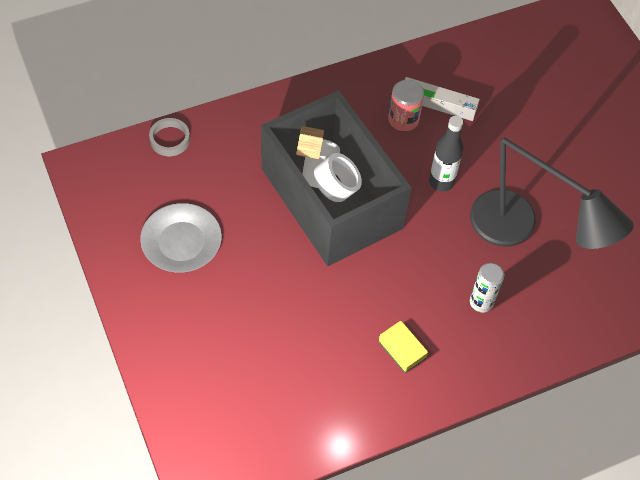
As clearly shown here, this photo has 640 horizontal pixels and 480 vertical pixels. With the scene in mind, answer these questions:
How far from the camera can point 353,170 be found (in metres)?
2.43

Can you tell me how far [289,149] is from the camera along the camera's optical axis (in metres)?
2.55

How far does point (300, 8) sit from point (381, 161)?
1626 mm

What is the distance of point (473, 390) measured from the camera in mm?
2315

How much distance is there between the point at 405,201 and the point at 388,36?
61.85 inches

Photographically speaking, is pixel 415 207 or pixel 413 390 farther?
pixel 415 207

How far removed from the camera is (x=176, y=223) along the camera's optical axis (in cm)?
248.8

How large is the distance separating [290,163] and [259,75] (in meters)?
1.41

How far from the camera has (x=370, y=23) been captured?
3870 millimetres

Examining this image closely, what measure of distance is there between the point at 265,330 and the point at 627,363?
4.439ft

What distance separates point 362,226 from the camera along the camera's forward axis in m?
2.38

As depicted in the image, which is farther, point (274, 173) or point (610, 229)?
point (274, 173)

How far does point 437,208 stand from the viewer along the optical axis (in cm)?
254.1

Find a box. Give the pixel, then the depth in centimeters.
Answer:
(448, 101), 264.7 centimeters

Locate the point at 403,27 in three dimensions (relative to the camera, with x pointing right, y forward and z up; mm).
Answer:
(292, 3866, 742)

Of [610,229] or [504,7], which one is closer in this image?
[610,229]

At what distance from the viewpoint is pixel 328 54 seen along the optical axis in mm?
3791

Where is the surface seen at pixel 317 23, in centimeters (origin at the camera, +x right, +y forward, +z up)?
(-0.9, 386.0, 75.5)
